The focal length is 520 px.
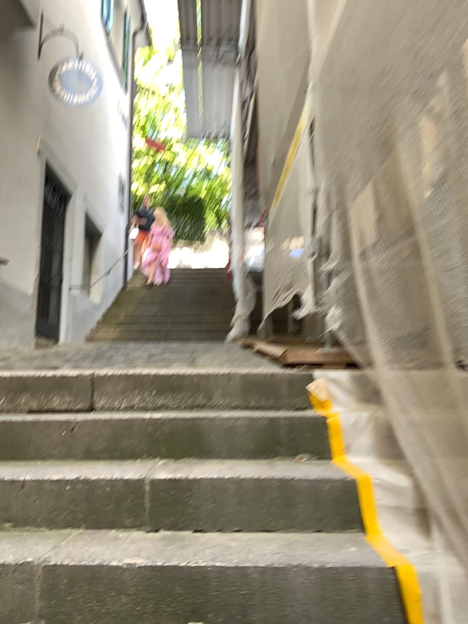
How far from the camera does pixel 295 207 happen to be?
3.66 m

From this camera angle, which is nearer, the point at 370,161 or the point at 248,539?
the point at 248,539

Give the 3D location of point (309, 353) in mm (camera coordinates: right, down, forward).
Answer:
(361, 209, 2520)

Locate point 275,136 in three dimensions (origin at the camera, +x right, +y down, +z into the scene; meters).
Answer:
(0.34, -1.46, 4.37)

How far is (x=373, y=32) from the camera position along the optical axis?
5.96ft

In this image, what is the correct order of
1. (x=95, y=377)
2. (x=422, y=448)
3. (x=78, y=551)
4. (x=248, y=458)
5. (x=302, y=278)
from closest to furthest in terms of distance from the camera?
(x=78, y=551) → (x=422, y=448) → (x=248, y=458) → (x=95, y=377) → (x=302, y=278)

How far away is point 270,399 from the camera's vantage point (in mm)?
2264

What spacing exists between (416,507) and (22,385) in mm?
1617

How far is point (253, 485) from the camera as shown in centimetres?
165

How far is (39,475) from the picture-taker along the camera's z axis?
169 centimetres

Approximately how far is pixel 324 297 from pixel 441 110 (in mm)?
1367

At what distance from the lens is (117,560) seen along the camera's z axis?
4.47 ft

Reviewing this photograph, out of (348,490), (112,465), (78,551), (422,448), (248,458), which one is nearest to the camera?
(78,551)

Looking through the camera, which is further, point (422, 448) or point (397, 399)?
point (397, 399)

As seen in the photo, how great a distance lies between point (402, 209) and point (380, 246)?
7.6 inches

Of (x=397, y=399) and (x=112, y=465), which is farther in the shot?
(x=112, y=465)

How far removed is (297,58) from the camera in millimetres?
3748

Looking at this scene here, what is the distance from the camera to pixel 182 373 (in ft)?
7.37

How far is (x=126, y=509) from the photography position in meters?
1.66

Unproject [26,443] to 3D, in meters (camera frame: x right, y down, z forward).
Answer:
(-0.80, 0.51, 2.01)

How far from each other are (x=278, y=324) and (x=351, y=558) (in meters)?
3.14

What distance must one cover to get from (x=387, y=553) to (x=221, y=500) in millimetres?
518

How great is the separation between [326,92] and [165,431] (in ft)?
5.65
